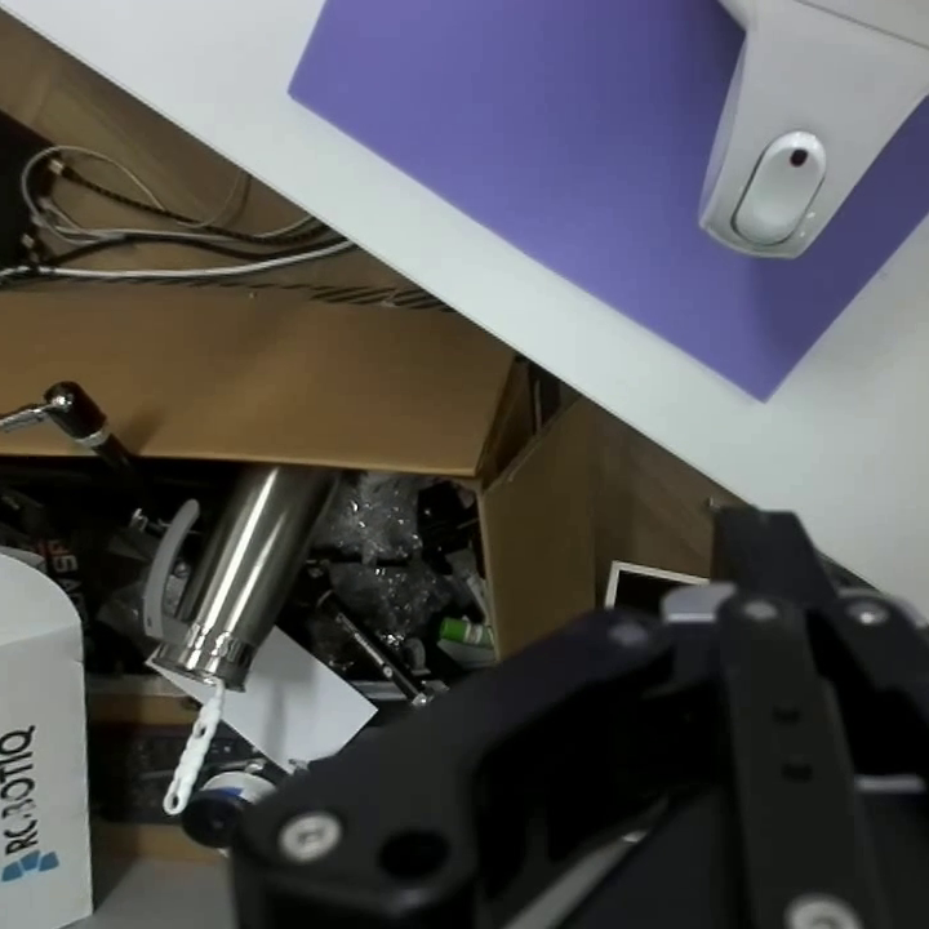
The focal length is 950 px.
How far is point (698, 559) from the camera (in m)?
1.329
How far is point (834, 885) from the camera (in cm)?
7.2
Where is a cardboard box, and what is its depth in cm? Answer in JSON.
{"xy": [278, 374], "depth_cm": 90.2}
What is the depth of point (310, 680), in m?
0.968
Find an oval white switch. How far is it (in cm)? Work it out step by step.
Position in the image: (779, 192)
Edges: (753, 174), (810, 203)
Size in the image = √((810 − 753)² + (203 − 174)²) = 64 px
True size ≈ 1.6 cm
Distance = focal length × true size ÷ size in the image = 950 × 1.6 ÷ 64 = 23.8 cm
